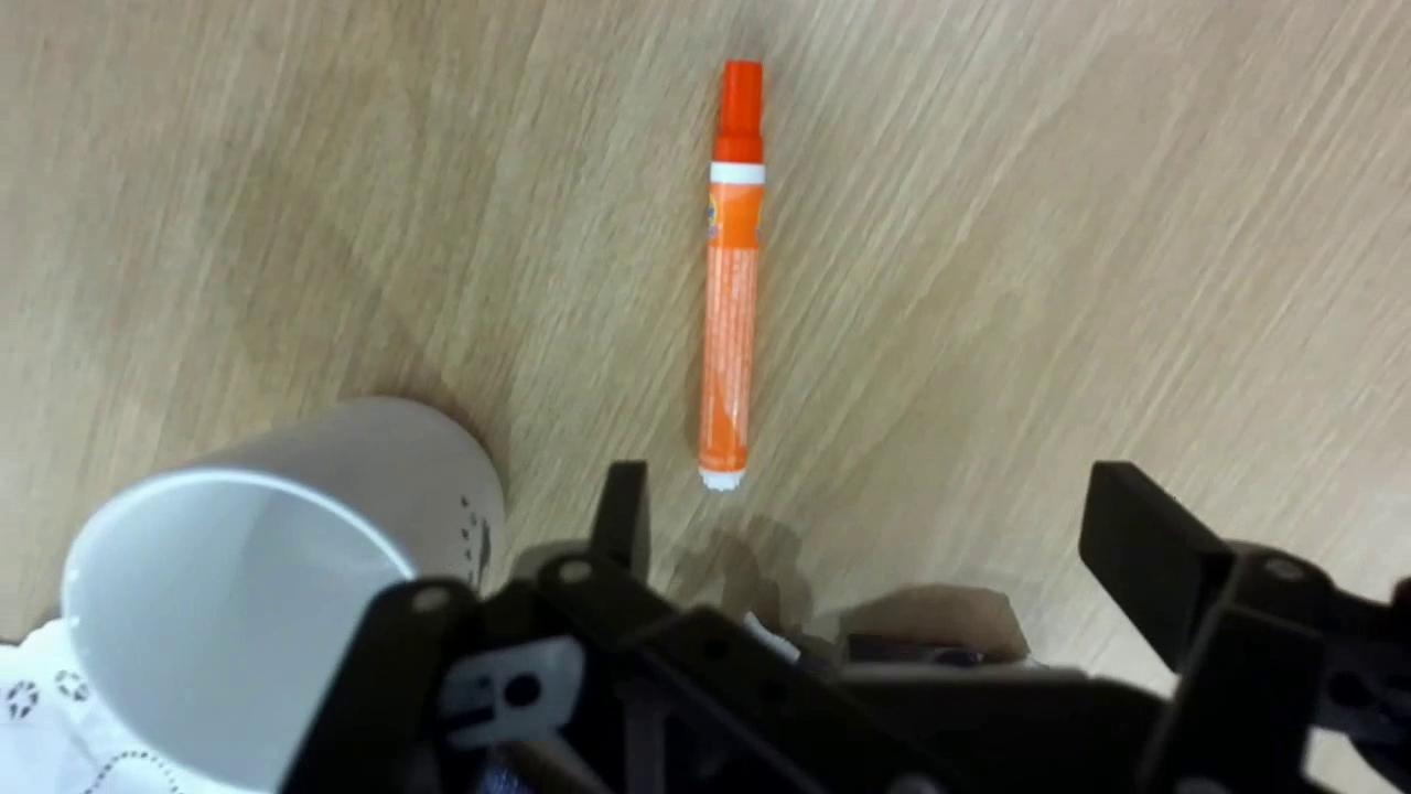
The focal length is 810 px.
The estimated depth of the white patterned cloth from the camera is 31.1 centimetres.
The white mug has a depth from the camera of 23.3 centimetres.
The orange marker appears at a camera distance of 23.7 centimetres.
